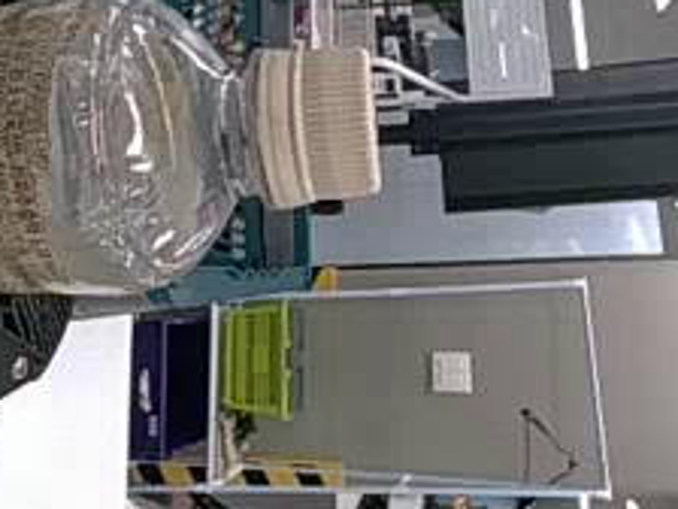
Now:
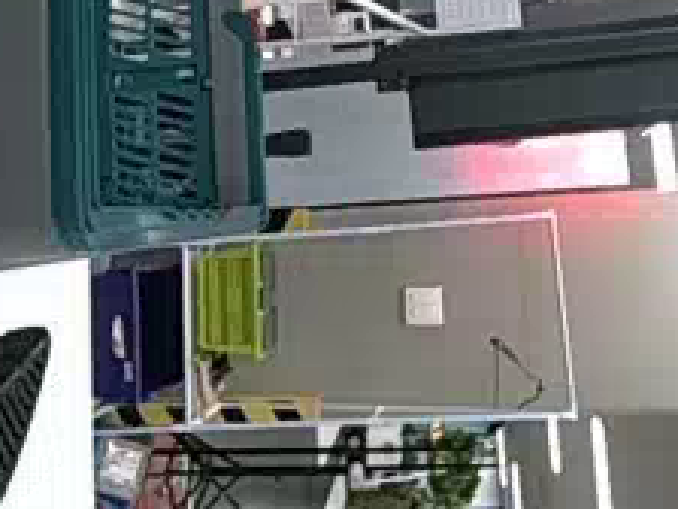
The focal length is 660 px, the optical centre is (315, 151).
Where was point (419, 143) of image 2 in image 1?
[450, 207]
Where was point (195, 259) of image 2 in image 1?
[223, 314]
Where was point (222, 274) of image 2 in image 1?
[250, 330]
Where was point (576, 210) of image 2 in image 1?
[608, 279]
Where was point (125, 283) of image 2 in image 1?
[155, 335]
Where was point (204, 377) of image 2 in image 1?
[228, 436]
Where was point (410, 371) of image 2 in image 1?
[436, 439]
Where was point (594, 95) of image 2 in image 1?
[627, 164]
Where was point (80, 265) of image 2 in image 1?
[124, 317]
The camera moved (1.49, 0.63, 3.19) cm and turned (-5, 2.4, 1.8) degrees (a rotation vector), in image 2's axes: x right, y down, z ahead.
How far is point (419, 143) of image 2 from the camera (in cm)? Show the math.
In image 1: (450, 207)
Lens distortion: small
Without the rotation = (450, 207) rotated by (5, -2.4, -1.8) degrees = (422, 145)
Shift in x = 422 − 419 = 3 px, too small to triangulate
Estimated depth ≈ 164.0 cm
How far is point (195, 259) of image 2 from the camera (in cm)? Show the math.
In image 1: (223, 314)
Lens distortion: small
Without the rotation = (223, 314) rotated by (5, -2.4, -1.8) degrees = (201, 258)
Shift in x = 201 − 195 = 6 px, too small to triangulate
Estimated depth ≈ 202.3 cm
